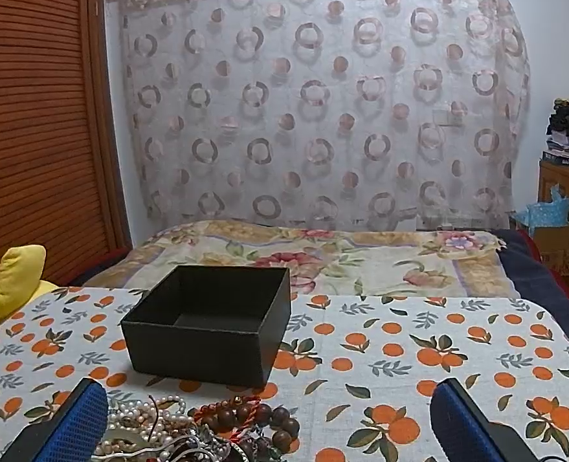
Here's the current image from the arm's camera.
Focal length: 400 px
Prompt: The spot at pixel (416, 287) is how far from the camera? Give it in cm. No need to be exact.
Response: The depth is 109 cm.

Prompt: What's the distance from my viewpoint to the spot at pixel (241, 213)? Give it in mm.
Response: Approximately 2335 mm.

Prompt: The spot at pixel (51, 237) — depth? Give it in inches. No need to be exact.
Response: It's 43 in away.

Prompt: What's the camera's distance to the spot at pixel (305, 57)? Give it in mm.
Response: 2029 mm.

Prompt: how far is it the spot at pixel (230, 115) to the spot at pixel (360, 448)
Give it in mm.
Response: 2125 mm

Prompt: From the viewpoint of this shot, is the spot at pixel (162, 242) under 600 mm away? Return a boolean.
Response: False

